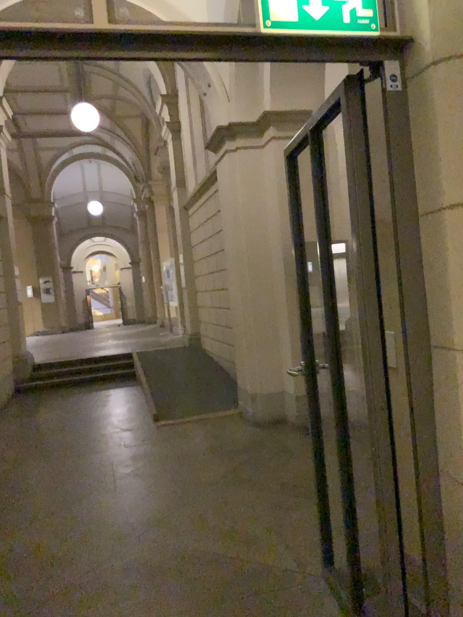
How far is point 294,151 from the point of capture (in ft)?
6.89

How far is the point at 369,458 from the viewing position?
6.22ft

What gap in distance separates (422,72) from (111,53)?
88cm

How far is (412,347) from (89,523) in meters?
2.60

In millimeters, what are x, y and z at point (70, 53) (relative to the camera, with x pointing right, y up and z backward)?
(-423, 656, -1358)

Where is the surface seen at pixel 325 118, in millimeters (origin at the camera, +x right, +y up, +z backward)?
(351, 679, -1903)

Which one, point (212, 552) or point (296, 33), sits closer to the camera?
point (296, 33)

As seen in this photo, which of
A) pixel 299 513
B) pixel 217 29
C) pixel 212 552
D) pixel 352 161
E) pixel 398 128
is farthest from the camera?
pixel 299 513

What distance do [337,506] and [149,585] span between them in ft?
3.51

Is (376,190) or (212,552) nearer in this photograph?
(376,190)

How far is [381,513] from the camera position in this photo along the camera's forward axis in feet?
5.79

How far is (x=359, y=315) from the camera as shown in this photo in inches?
69.8

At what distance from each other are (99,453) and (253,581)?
261cm

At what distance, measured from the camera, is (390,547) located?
1.73 m

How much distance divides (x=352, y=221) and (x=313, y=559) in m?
1.83

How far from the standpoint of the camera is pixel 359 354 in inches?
72.9

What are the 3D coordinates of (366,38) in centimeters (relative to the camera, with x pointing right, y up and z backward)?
(40, 77, -151)

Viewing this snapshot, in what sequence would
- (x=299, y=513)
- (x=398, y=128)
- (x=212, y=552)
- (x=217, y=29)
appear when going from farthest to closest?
(x=299, y=513) → (x=212, y=552) → (x=398, y=128) → (x=217, y=29)

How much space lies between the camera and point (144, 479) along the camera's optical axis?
3998 mm

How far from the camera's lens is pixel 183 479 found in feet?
12.9

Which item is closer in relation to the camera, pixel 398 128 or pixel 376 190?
pixel 398 128

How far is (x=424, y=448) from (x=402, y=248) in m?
0.63

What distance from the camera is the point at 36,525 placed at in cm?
337
